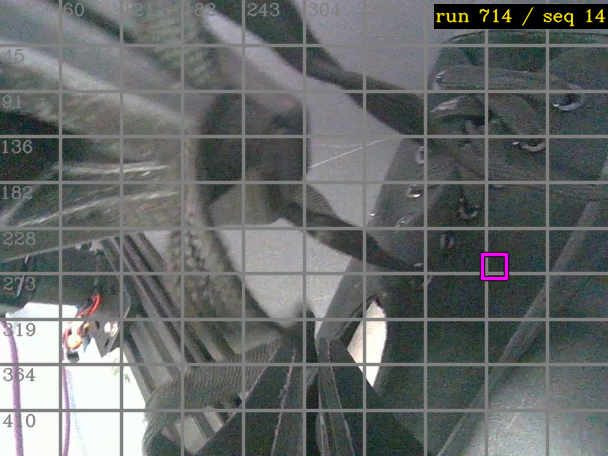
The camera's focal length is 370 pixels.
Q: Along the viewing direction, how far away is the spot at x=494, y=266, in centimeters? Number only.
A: 12.6
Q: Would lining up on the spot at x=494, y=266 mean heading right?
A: Yes
